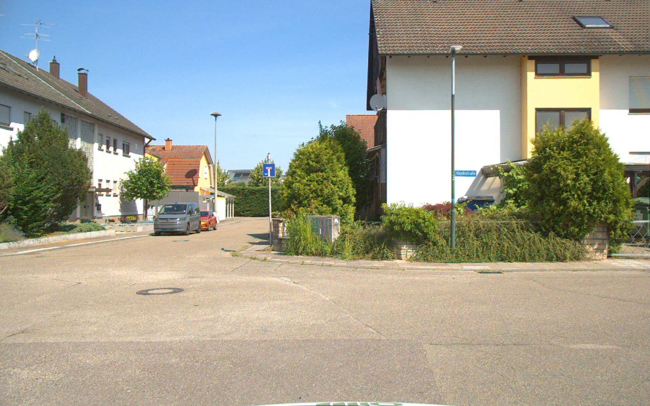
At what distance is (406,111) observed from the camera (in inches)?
835

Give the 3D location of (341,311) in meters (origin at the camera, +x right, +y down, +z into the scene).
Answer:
(0.15, 1.48, 7.59)

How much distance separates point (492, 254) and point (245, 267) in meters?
6.17

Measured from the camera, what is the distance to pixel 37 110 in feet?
90.4

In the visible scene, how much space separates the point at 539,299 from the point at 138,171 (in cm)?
3502

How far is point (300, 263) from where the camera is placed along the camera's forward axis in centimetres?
1402

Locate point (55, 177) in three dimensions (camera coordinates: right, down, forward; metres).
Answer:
(-11.53, -0.90, 22.91)

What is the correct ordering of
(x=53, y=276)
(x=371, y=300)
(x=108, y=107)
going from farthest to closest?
1. (x=108, y=107)
2. (x=53, y=276)
3. (x=371, y=300)

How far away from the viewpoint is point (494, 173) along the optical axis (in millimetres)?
19613

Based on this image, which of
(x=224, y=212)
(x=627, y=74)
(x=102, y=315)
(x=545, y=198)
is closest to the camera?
(x=102, y=315)

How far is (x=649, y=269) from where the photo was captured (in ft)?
40.6

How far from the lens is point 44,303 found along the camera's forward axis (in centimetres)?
826

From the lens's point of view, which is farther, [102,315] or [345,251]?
[345,251]

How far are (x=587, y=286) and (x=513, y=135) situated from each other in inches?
476

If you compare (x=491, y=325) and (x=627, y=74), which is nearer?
(x=491, y=325)

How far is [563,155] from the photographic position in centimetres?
1382

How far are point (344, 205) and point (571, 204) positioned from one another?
9961mm

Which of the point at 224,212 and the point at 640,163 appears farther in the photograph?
the point at 224,212

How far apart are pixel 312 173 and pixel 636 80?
13.0 metres

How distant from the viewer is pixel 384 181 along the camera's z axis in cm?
2152

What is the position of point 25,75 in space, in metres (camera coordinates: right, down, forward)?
(-17.01, -6.60, 30.51)

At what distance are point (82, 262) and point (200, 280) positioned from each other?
551 centimetres

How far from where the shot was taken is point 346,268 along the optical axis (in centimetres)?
1272
